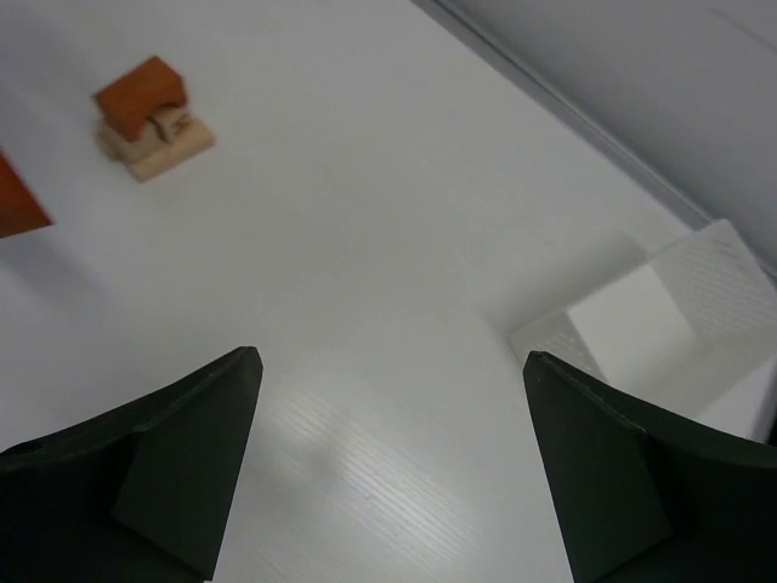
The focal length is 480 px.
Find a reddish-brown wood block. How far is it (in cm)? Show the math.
Position in the image: (152, 85)
Endpoints: (107, 122), (179, 75)
Apparent size = √((179 − 107)² + (122 − 75)²) = 86 px
Real size ≈ 6.5 cm
Distance = focal length × real size / apparent size = 480 × 6.5 / 86 = 36.3 cm
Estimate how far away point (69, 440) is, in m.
0.081
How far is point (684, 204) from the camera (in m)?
0.564
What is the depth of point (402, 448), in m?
0.398
